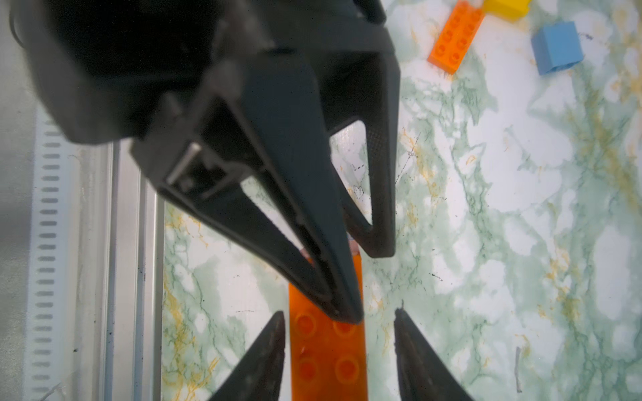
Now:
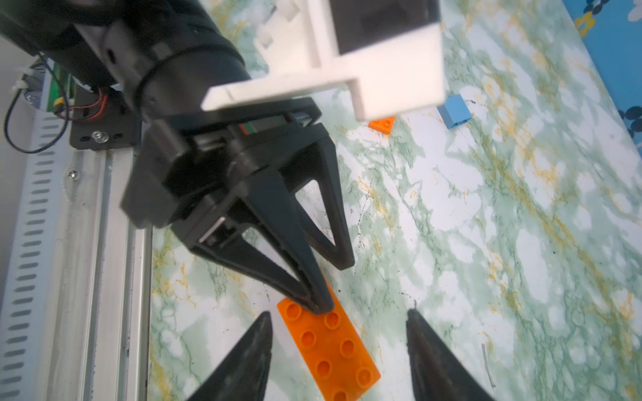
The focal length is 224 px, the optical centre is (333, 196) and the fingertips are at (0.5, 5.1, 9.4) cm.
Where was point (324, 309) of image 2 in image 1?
[347, 319]
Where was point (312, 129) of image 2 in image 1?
[374, 30]
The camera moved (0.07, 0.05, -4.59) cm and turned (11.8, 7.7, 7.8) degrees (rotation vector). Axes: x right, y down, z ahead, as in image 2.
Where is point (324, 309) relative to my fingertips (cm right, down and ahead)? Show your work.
In image 1: (347, 319)
Lens distortion: small
With the camera's turn undone = (347, 319) rotated by (-11.8, -7.7, -7.8) degrees = (339, 385)
Disparity in y = 385 - 309 = 76 px
Pixels from centre = 385 - 196 = 189 px
Depth = (focal length * move down - pixels from centre * move ahead) / disparity = (224 * 0.05 - 189 * (-4.59)) / 76 = (11.2 - (-867.51)) / 76 = 878.71 / 76 = 11.6 cm
Right of the camera: about -0.5 cm
Down from the camera: about 5.5 cm
Offset = (right, down, depth) - fingertips = (-0.5, 5.5, 11.6) - (0.5, 5.1, 9.4) = (-1.0, 0.4, 2.2) cm
Between the fingers? no
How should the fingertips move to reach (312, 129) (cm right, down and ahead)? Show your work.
In image 1: (374, 30)
Lens distortion: small
With the camera's turn undone = (374, 30) rotated by (-11.8, -7.7, -7.8) degrees = (323, 92)
Disparity in y = 92 - 129 = -37 px
Pixels from centre = 92 - 196 = -104 px
Depth = (focal length * move down - pixels from centre * move ahead) / disparity = (224 * 0.05 - (-104) * (-4.59)) / (-37) = (11.2 - 477.36) / (-37) = -466.16 / (-37) = 12.6 cm
Right of the camera: about -1.1 cm
Down from the camera: about -3.5 cm
Offset = (right, down, depth) - fingertips = (-1.1, -3.5, 12.6) - (0.5, 5.1, 9.4) = (-1.6, -8.6, 3.2) cm
Between the fingers? no
